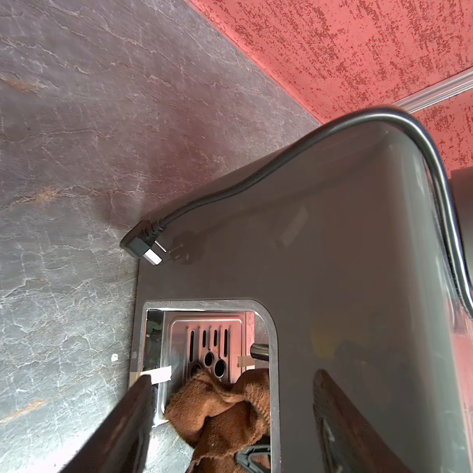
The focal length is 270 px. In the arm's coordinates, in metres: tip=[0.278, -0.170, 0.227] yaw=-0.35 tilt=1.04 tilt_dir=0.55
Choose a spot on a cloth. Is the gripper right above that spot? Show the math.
Cloth: at (226, 414)
Spot straight below the gripper: (58, 344)
Offset right in the image ≈ 0.147 m
Offset up in the image ≈ -0.071 m
Image right, in the arm's axes = (cos(yaw), sin(yaw)) = (cos(-0.35), sin(-0.35)) = (0.939, -0.343)
Image up, in the arm's axes = (-sin(yaw), cos(yaw)) = (0.343, 0.939)
Move = offset right · image right + offset up · image up = 0.147 · (0.939, -0.343) + (-0.071) · (0.343, 0.939) = (0.114, -0.117) m
Target = tip + move = (0.278, -0.170) + (0.114, -0.117) = (0.392, -0.287) m
Length of the move = √(0.114² + (-0.117)²) = 0.163 m
Lined up (within 0.02 m)? 0.163 ≥ 0.02, so no
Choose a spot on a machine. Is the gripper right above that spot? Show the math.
Machine: at (350, 266)
Spot straight below the gripper: (58, 344)
Offset right in the image ≈ 0.059 m
Offset up in the image ≈ 0.044 m
Image right, in the arm's axes = (cos(yaw), sin(yaw)) = (cos(-0.35), sin(-0.35)) = (0.939, -0.343)
Image up, in the arm's axes = (-sin(yaw), cos(yaw)) = (0.343, 0.939)
Move = offset right · image right + offset up · image up = 0.059 · (0.939, -0.343) + 0.044 · (0.343, 0.939) = (0.070, 0.021) m
Target = tip + move = (0.278, -0.170) + (0.070, 0.021) = (0.348, -0.149) m
Length of the move = √(0.070² + 0.021²) = 0.073 m
Lined up (within 0.02 m)? 0.073 ≥ 0.02, so no
